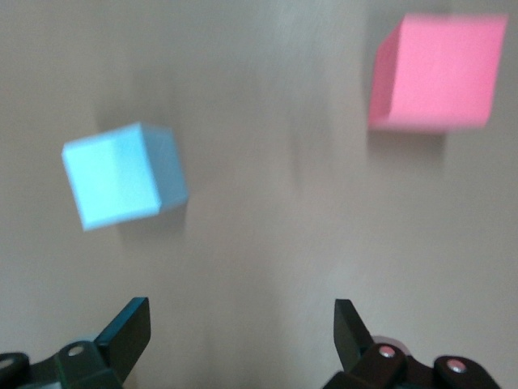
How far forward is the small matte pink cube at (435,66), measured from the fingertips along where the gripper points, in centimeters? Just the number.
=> 4.1
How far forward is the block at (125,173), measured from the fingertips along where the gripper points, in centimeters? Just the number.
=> 6.0
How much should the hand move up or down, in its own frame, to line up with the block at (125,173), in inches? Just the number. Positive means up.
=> 2.9
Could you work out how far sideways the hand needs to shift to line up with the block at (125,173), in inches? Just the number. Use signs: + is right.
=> -3.3
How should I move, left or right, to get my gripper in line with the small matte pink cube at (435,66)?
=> right
